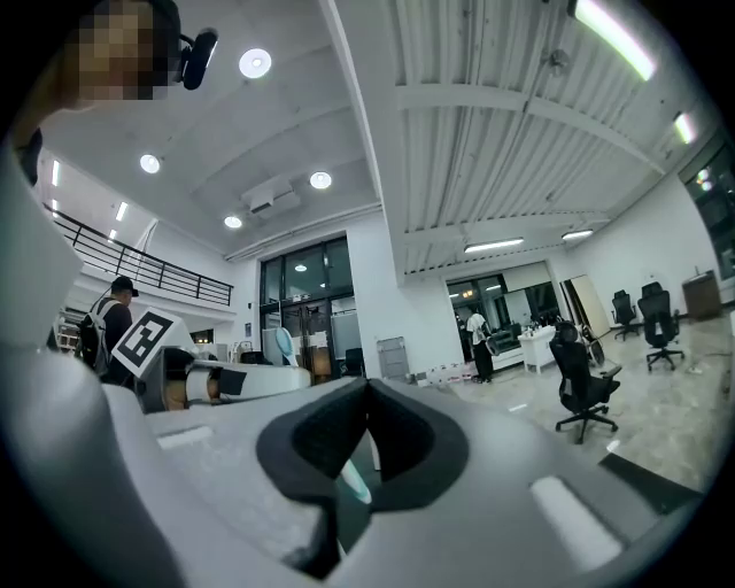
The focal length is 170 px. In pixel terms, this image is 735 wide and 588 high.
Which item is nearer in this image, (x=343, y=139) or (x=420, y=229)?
(x=420, y=229)

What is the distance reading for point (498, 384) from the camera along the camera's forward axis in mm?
2764

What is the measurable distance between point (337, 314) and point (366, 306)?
1.066 m

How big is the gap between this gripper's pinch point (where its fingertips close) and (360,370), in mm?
4653

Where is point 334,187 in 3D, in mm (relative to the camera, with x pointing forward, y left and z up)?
(4984, 1123, 3427)

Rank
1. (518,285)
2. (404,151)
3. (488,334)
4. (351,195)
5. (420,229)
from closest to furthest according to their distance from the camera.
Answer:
(404,151) < (420,229) < (488,334) < (518,285) < (351,195)

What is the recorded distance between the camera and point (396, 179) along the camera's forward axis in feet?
4.311

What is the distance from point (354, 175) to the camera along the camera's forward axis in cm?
465.5

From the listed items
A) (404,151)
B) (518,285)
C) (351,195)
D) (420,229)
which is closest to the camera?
(404,151)

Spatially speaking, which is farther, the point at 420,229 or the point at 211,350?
the point at 211,350

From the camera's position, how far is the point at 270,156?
11.679ft

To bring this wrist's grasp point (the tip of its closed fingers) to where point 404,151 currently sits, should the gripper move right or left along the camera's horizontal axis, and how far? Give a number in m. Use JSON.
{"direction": "right", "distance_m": 0.317}

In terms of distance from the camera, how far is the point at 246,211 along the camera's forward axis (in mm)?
4944

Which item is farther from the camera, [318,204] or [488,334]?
[318,204]

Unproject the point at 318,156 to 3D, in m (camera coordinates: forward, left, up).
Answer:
(3.922, 1.405, 3.793)

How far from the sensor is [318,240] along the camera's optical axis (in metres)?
5.492

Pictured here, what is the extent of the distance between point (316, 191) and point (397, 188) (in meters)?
4.721

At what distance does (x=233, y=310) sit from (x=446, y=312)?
6900 mm

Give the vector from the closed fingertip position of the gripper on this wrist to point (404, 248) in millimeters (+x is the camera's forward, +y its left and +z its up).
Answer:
(2450, -541, 751)

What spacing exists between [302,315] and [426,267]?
12.814 ft

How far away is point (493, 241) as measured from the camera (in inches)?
97.55

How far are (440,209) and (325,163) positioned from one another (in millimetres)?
3972

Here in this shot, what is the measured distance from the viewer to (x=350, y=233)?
16.755 ft

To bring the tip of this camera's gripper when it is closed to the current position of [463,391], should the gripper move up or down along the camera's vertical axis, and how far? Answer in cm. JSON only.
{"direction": "down", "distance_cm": 185.8}

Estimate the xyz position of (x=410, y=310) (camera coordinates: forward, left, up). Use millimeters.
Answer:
(4214, -1013, -404)

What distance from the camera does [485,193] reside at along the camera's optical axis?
1821mm

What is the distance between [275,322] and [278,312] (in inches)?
13.55
